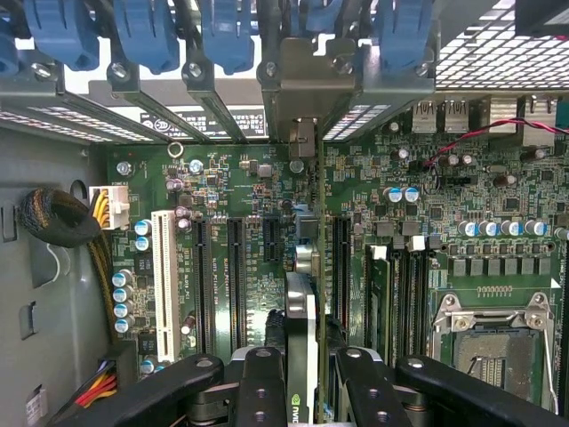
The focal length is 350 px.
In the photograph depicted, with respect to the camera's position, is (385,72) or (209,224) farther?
(209,224)

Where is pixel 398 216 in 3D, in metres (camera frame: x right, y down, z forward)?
(0.068, -0.001, 0.207)

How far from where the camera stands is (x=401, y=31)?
8.0 centimetres

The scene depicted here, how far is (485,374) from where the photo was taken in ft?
0.706

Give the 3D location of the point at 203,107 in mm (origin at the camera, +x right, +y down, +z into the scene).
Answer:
(-27, -37, 116)

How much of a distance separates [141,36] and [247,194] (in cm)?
12.9

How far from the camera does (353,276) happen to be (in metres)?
0.209

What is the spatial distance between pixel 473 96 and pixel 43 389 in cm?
24.8

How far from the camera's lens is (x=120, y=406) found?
80mm

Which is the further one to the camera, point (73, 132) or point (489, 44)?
point (73, 132)

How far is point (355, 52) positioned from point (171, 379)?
100 millimetres

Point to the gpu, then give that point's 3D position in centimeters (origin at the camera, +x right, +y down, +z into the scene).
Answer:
(300,312), at (0.6, 3.6, 13.2)

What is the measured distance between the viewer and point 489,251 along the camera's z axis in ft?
0.688

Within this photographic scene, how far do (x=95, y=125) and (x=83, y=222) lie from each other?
0.046 metres

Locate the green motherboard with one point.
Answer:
[223, 195]

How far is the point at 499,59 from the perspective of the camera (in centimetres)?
12.8

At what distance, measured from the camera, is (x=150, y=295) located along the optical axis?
0.208 m

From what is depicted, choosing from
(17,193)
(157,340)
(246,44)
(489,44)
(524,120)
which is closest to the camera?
(246,44)

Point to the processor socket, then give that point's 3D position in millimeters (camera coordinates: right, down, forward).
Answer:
(493, 351), at (130, 83, 214)

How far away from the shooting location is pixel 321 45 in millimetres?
93
